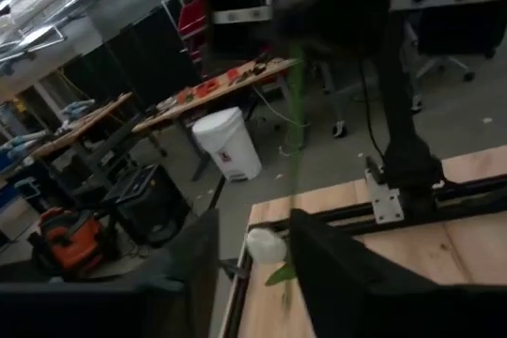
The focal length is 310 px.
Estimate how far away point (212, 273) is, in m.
0.086
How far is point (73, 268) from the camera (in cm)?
249.6
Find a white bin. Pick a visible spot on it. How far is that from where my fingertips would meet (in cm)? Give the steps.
Where the fingertips would meet: at (259, 225), depth ≈ 11.0 cm
White bin: at (220, 130), depth ≈ 248.6 cm
Ahead = object depth - fingertip depth = 248.6 - 11.0 = 237.6 cm
Right of the fingertips ≈ -9.9 cm
Down from the fingertips ≈ -35.3 cm
Distance = √(ahead² + right² + down²) = √(237.6² + (-9.9)² + (-35.3)²) = 240.4 cm
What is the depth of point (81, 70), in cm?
443.6
